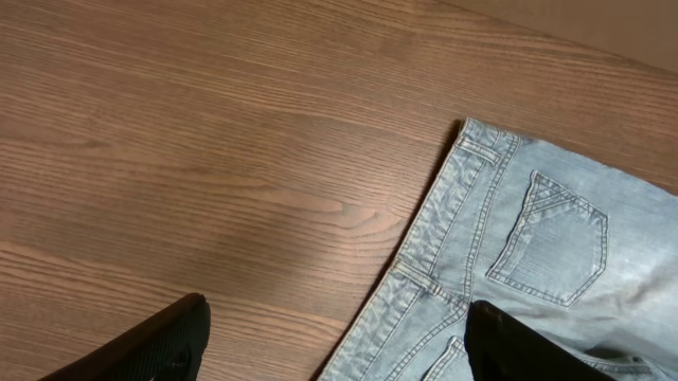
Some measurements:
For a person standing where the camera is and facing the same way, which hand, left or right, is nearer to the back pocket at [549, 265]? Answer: Right.
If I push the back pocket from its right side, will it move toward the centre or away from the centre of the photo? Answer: Toward the centre.
